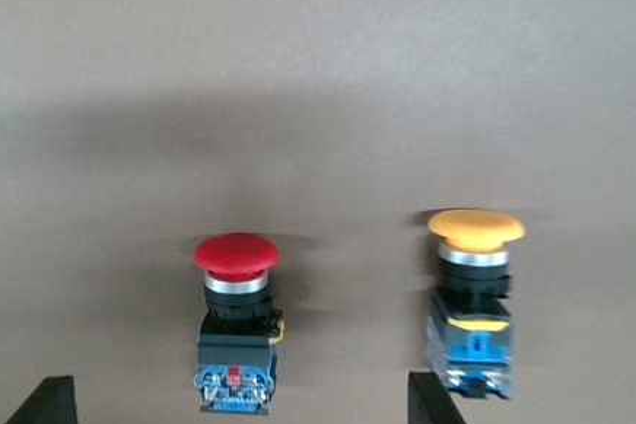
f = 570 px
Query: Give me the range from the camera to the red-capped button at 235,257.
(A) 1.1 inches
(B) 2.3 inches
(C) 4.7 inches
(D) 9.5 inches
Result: (D) 9.5 inches
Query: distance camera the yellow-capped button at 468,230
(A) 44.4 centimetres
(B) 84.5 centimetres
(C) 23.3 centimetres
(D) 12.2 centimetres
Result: (C) 23.3 centimetres
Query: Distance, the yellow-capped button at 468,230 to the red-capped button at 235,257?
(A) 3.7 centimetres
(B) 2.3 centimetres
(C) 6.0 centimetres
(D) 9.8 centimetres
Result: (D) 9.8 centimetres
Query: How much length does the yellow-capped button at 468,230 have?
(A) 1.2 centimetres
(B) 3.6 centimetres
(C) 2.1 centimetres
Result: (B) 3.6 centimetres
